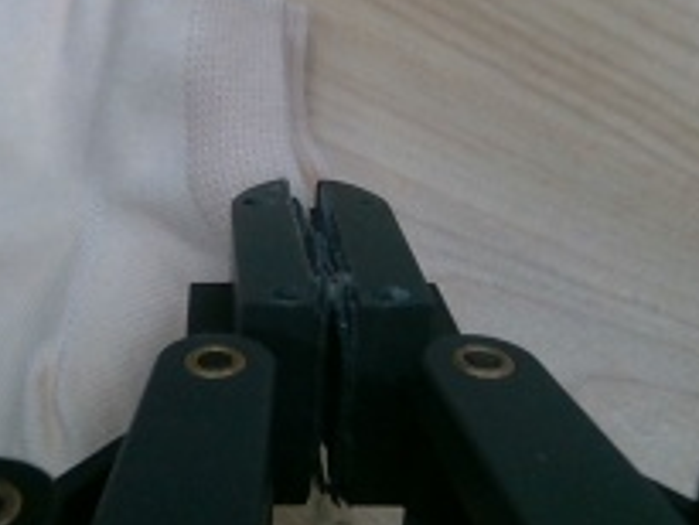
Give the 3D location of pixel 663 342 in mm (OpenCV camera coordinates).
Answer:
(49, 12, 128)

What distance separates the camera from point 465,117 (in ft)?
0.46

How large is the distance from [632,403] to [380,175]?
2.16 inches

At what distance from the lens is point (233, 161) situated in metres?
0.10

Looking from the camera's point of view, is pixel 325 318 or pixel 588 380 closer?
pixel 325 318

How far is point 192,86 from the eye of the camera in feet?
0.35

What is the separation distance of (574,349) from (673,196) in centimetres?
3.3

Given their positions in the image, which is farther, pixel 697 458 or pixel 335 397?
pixel 697 458

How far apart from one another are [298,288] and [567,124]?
3.19 inches

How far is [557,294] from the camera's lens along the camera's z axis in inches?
5.10

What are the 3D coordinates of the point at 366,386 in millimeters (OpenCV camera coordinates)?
(1, 13, 79)

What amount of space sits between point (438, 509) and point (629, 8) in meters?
0.11

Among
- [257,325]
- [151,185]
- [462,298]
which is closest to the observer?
[257,325]

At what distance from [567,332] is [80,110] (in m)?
0.09

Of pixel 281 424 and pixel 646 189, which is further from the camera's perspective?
pixel 646 189

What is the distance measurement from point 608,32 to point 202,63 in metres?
0.08

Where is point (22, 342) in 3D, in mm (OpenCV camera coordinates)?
(-47, 12, 102)

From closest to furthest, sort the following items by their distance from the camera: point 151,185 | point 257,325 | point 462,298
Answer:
point 257,325 < point 151,185 < point 462,298

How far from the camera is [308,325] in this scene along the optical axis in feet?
0.25

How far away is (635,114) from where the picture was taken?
140 mm

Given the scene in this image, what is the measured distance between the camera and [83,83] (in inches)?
4.79

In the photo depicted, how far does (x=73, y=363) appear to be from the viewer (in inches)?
3.84

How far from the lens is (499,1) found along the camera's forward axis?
148 millimetres
